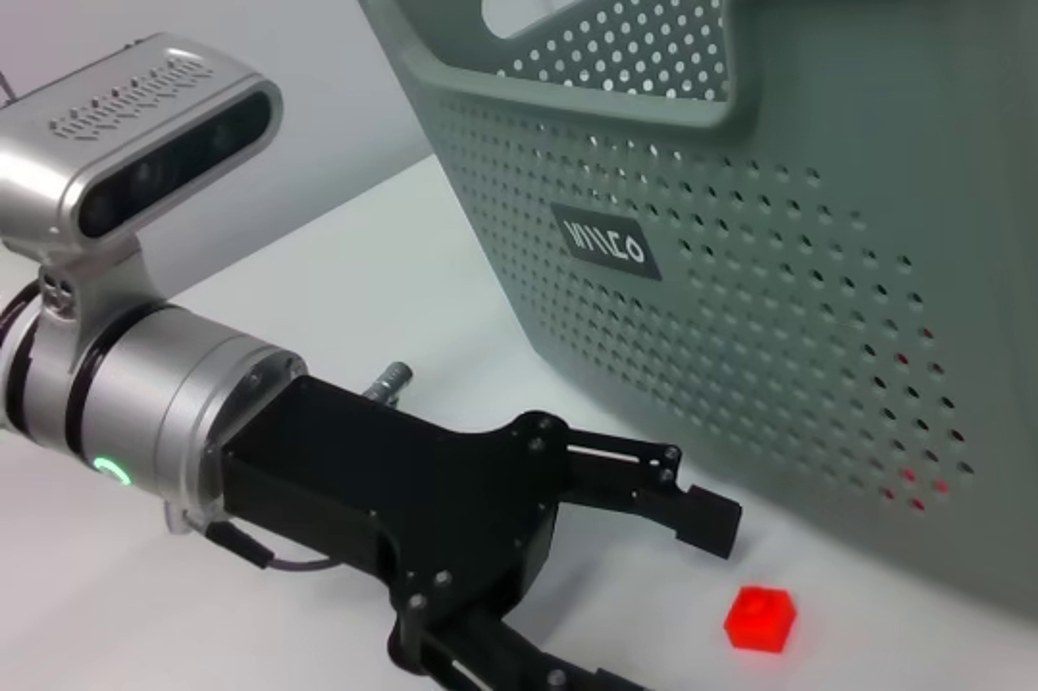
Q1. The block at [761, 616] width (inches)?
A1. 0.8 in

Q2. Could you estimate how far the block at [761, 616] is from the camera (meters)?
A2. 0.350 m

